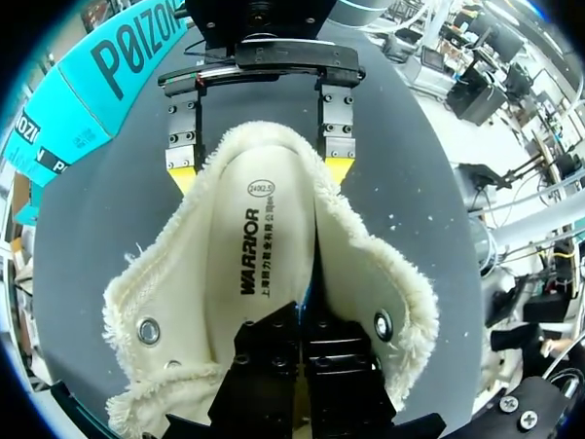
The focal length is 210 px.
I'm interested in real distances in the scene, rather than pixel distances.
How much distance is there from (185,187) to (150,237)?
0.231 feet

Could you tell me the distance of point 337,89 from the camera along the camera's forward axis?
10.7cm

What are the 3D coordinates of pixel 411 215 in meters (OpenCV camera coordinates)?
(0.102, -0.004, 0.157)

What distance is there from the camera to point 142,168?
16.5 cm

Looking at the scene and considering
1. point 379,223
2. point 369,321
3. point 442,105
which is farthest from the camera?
point 442,105

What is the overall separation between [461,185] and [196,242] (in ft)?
3.24

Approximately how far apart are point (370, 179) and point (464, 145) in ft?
5.87

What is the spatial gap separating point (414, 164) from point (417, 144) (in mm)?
31

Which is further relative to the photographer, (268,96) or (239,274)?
(268,96)

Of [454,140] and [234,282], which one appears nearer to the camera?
[234,282]

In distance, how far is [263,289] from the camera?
103 millimetres

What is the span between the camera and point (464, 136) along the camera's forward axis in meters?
1.21

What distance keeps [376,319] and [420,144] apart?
20.3 cm

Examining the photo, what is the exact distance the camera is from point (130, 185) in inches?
6.25

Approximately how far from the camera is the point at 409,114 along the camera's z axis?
0.20 metres

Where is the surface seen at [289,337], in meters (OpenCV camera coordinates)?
(-0.001, 0.047, 0.072)

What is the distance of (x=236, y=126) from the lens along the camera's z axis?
179 mm

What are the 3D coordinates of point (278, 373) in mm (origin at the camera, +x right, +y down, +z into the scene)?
(-5, 52, 56)

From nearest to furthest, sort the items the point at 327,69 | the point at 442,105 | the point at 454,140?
the point at 327,69 → the point at 454,140 → the point at 442,105

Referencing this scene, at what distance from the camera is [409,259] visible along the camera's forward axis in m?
0.14

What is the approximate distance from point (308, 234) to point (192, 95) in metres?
0.11

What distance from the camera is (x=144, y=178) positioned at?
6.34 inches

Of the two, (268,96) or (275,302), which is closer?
(275,302)
